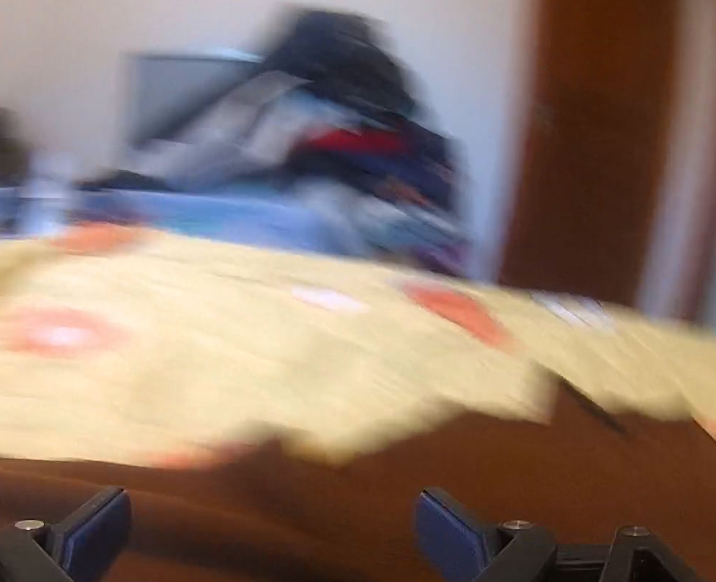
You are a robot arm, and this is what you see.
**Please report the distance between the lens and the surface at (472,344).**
It's about 0.491 m away.

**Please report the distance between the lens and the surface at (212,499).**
It's about 0.239 m away.

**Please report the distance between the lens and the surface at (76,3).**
It's about 2.098 m away.

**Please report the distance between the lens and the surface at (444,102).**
It's about 2.295 m away.

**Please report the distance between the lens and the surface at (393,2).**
It's about 2.162 m away.

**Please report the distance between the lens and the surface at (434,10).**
It's about 2.176 m away.

